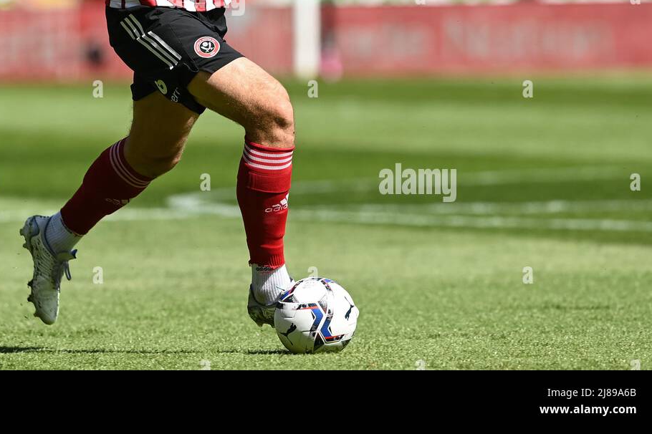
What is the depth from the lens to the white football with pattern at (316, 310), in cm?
587.5
